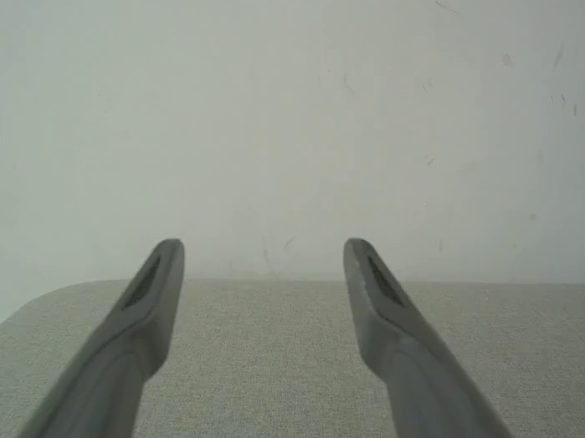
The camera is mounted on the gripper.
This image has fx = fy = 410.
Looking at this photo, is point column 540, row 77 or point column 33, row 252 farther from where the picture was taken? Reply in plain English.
Farther: point column 33, row 252
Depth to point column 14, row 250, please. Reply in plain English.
69.0 cm or so.
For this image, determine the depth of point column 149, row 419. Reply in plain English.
The camera is 30.0 cm from point column 149, row 419.
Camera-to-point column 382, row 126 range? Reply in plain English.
57.7 cm from the camera.
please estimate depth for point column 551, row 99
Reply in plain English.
Depth: 54.9 cm.
